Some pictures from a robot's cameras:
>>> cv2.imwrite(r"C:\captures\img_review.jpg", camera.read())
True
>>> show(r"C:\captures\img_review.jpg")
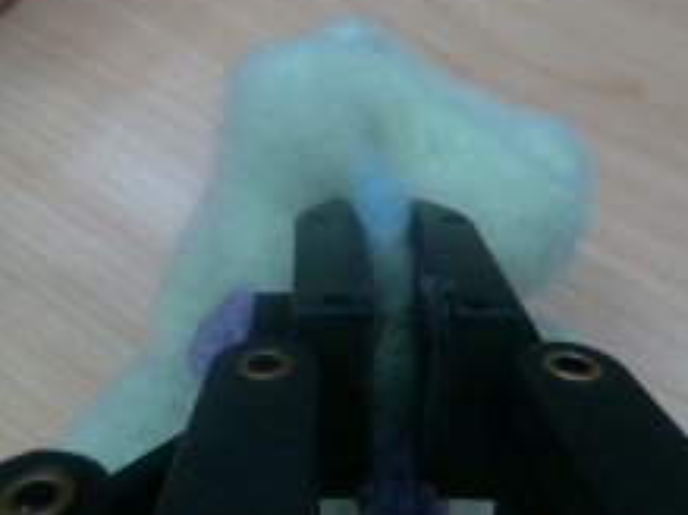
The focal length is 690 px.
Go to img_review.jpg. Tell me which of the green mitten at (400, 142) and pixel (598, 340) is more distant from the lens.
Pixel (598, 340).
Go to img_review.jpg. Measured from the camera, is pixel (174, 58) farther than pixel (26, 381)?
Yes.
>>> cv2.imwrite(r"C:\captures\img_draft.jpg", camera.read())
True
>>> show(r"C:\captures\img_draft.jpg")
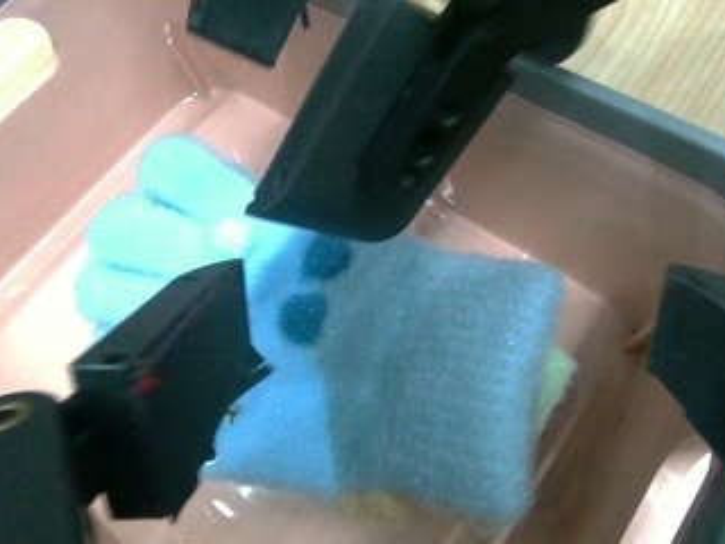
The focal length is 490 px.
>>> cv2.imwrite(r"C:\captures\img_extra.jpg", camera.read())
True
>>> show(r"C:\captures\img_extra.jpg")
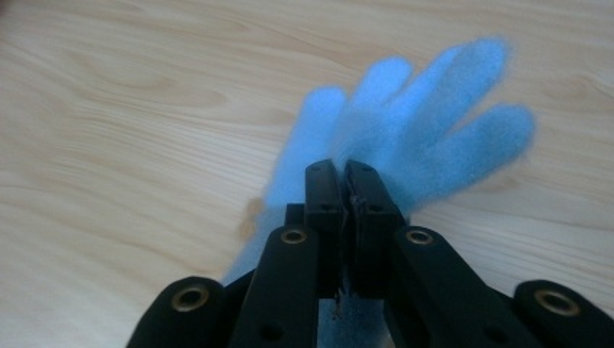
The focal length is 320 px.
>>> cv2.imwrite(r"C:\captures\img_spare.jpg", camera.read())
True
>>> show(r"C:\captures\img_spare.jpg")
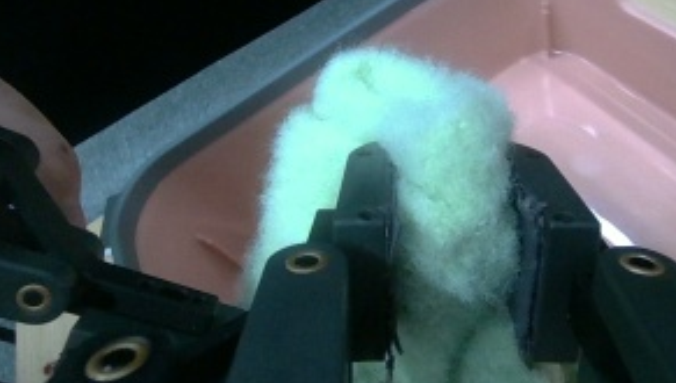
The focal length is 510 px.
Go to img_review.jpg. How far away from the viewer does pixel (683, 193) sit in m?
0.219 m.
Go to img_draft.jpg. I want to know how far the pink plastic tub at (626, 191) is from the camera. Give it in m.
0.127 m.
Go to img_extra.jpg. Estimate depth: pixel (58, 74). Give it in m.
0.228 m.
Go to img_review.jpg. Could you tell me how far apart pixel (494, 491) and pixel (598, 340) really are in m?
0.127 m.
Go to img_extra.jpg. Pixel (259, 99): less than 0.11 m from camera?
No.
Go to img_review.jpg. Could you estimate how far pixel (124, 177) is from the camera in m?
0.210 m.
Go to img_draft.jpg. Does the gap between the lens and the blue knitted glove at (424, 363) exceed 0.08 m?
Yes.
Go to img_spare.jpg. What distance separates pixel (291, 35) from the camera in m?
1.180 m.
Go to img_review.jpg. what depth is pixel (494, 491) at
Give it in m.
0.078 m.
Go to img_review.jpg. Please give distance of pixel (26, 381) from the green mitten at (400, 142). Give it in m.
0.125 m.
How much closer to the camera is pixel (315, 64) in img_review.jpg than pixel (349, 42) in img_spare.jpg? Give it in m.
0.138 m.
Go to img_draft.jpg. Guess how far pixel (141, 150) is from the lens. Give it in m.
0.253 m.
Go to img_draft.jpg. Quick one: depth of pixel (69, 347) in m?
0.218 m.
